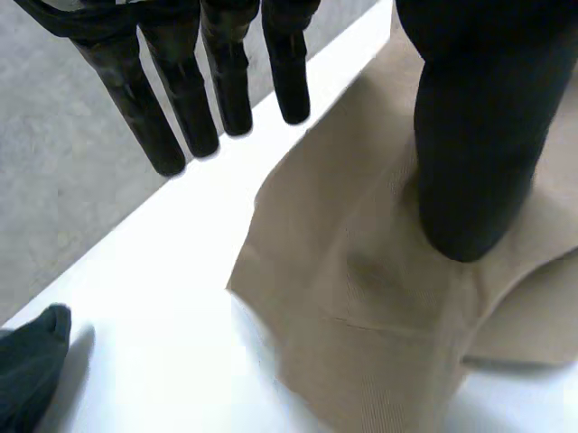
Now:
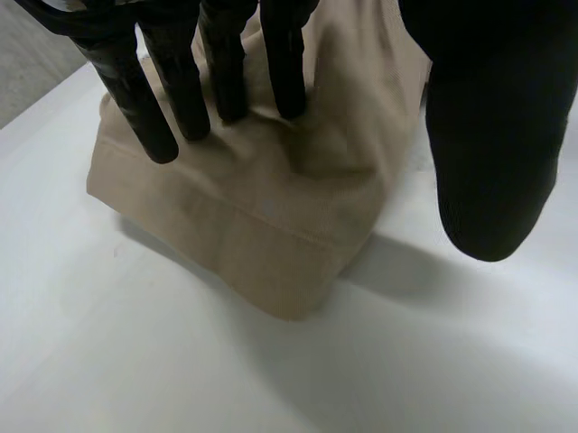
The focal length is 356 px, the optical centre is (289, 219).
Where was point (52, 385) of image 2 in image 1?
out of view
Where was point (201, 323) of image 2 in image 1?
out of view
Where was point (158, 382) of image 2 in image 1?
out of view
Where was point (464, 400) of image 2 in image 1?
out of view
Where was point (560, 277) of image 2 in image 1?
out of view
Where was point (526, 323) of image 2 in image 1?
out of view
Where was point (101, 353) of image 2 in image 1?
out of view
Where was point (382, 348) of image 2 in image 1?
out of view
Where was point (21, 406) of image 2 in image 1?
out of view
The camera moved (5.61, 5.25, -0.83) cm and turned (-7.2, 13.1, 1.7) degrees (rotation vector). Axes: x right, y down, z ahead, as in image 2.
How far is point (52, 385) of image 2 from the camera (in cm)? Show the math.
Same point in image 1: out of view, so can't triangulate
Depth by eye ~ 17.8 cm
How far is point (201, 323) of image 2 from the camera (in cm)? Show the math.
Same point in image 1: out of view, so can't triangulate
Depth by eye ~ 17.9 cm
